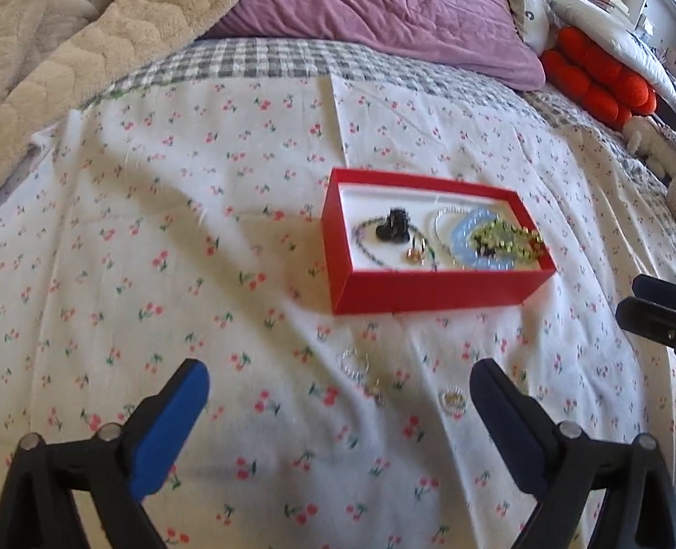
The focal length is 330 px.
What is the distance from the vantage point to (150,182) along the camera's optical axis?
237mm

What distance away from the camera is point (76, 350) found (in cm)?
17.0

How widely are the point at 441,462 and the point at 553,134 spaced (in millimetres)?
558

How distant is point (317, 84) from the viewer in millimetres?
328

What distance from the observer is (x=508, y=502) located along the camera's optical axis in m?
0.160

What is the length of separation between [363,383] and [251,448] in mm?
82

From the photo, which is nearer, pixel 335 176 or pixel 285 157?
pixel 335 176

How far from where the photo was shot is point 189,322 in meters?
0.196

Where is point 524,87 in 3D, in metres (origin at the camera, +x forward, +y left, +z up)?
(0.590, -0.446, 0.445)

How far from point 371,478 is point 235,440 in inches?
3.23

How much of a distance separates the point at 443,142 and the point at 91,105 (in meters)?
0.448

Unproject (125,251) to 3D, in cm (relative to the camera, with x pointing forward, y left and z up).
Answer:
(21.5, 16.6, 1.8)

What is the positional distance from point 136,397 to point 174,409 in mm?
120

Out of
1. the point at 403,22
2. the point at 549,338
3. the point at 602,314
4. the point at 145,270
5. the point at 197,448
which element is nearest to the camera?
the point at 197,448

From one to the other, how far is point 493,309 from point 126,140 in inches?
15.18

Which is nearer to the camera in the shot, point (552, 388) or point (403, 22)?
point (552, 388)

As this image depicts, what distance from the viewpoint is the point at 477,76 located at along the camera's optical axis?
526 millimetres

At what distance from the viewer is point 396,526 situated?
0.484 ft

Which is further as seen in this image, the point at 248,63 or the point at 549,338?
the point at 248,63

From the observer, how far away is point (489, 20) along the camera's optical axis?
506 millimetres

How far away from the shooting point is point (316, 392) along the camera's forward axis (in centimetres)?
18.8

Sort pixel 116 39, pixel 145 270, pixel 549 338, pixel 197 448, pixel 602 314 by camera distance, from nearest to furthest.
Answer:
1. pixel 197 448
2. pixel 145 270
3. pixel 549 338
4. pixel 602 314
5. pixel 116 39

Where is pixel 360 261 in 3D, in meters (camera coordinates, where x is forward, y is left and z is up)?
(0.204, -0.014, 0.008)
